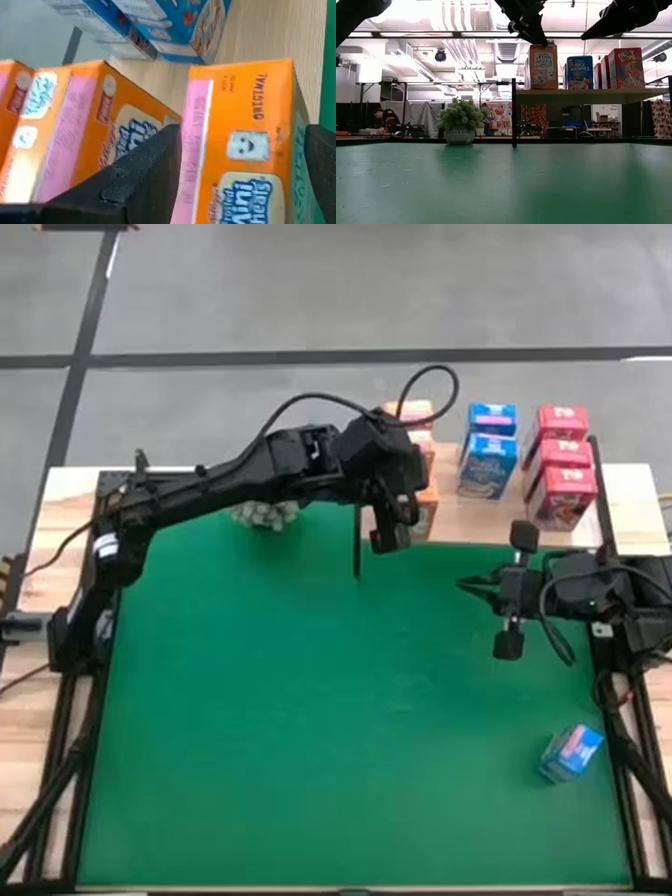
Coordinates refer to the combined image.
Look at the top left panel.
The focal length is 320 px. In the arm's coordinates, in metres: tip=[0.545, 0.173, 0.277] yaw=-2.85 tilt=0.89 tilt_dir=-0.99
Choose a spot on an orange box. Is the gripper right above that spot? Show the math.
Orange box: pixel (235, 168)
Going straight down, the gripper lands at: (244, 137)
Offset right in the picture ≈ -0.003 m
Offset up in the picture ≈ -0.011 m
Picture right, in the arm's axes = (cos(yaw), sin(yaw)) = (cos(-2.85), sin(-2.85)) = (-0.958, -0.287)
Picture up, in the arm's axes = (-sin(yaw), cos(yaw)) = (0.287, -0.958)
Move = offset right * picture right + offset up * picture up = -0.003 * (-0.958, -0.287) + (-0.011) * (0.287, -0.958) = (0.000, 0.011) m
Target = tip + move = (0.545, 0.173) + (0.000, 0.011) = (0.545, 0.184) m
Distance to move = sqrt(0.000^2 + 0.011^2) = 0.011 m
Lined up (within 0.02 m)? 0.011 < 0.02, so yes
